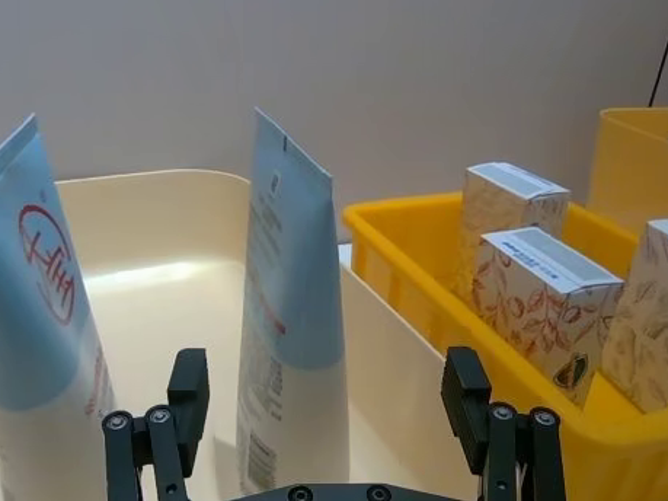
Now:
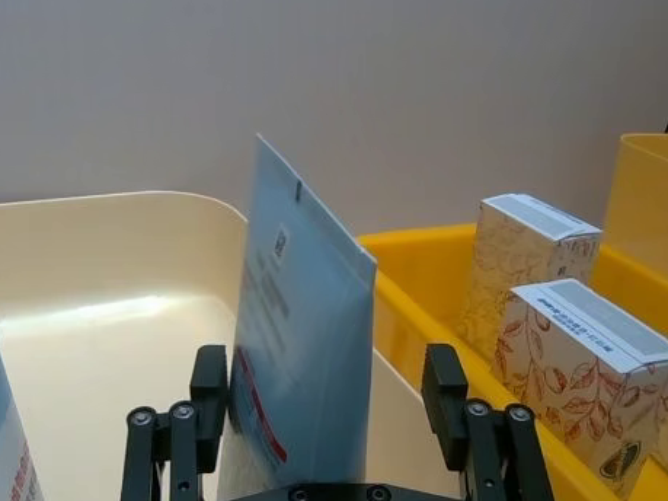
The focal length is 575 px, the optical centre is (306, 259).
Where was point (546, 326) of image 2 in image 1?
[508, 263]
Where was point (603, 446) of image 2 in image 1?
[553, 357]
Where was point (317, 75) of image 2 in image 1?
[321, 63]
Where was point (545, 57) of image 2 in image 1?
[528, 40]
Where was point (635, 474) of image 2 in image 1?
[586, 385]
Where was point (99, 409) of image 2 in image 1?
[140, 353]
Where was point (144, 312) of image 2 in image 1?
[174, 276]
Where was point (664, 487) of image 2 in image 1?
[622, 407]
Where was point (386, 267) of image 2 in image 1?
[382, 228]
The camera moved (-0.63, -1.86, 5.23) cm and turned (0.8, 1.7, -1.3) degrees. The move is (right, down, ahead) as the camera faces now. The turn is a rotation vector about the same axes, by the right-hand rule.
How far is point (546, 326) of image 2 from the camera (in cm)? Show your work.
Same point in image 1: (508, 263)
Lens distortion: small
Corrected for the turn = (508, 263) rotated by (-0.8, -1.7, 1.3) degrees = (489, 275)
Shift in x = 489 − 546 = -57 px
Pixels from centre = 489 − 306 = 183 px
Depth = (focal length × move right − pixels from centre × move ahead) / shift = (575 × (-0.63) − 183 × 5.23) / (-57) = (-362.25 − 957.09) / (-57) = -1319.34 / (-57) = 23.1 cm
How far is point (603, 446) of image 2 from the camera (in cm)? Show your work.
Same point in image 1: (553, 357)
Lens distortion: small
Corrected for the turn = (553, 357) rotated by (-0.8, -1.7, 1.3) degrees = (531, 369)
Shift in y = 369 − 446 = -77 px
Pixels from centre = 369 − 259 = 110 px
Depth = (focal length × move down − pixels from centre × move ahead) / shift = (575 × (-1.86) − 110 × 5.23) / (-77) = (-1069.5 − 575.3) / (-77) = -1644.8 / (-77) = 21.4 cm
